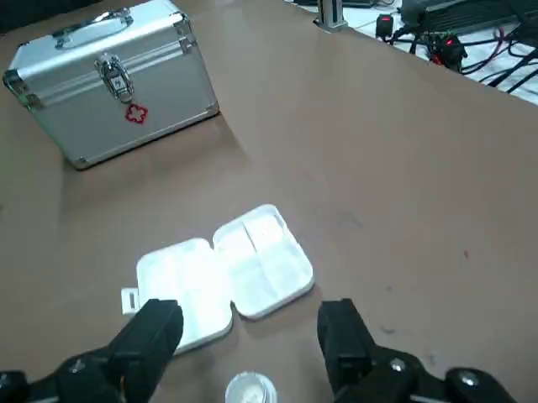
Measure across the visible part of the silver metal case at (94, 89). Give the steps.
True span ≈ 24.1 cm
Endpoints: (32, 115), (197, 47)
Apparent span = √((197 − 32)² + (115 − 47)²) = 178 px
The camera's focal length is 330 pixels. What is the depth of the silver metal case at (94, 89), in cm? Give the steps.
Depth = focal length × true span / apparent span = 330 × 24.1 / 178 = 44.7 cm
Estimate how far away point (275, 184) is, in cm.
40.4
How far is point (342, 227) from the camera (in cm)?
33.8
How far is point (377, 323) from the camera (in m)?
0.26
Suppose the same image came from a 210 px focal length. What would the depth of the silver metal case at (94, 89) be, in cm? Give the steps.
Depth = focal length × true span / apparent span = 210 × 24.1 / 178 = 28.4 cm
